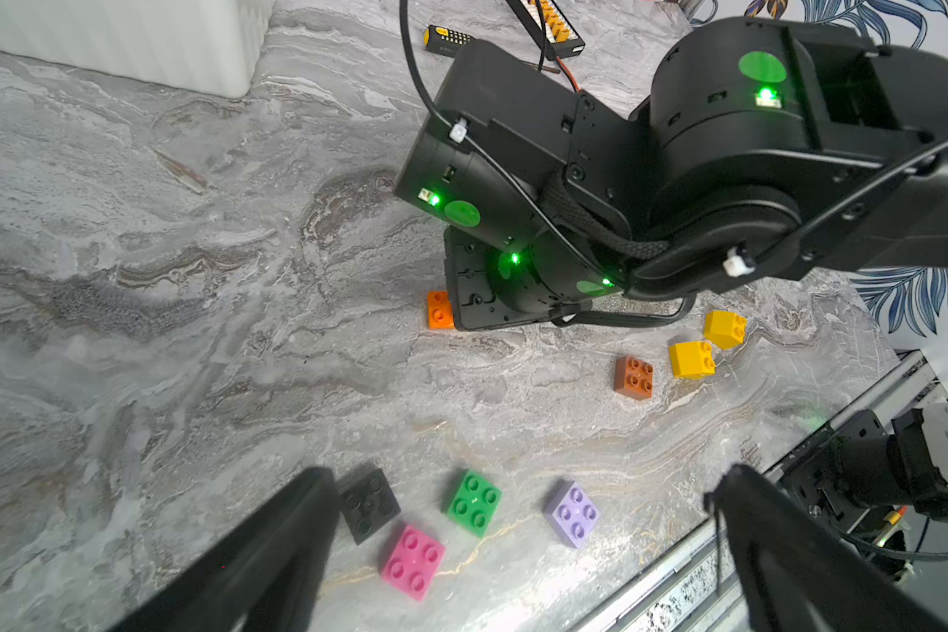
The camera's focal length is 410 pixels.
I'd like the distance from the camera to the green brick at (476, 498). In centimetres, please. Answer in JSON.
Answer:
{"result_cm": 31}
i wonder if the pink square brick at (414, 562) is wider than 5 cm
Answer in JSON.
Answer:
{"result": false}
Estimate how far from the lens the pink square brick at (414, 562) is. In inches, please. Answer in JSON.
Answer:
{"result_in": 11}
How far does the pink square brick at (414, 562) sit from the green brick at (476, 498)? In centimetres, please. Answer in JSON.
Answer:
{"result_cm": 5}
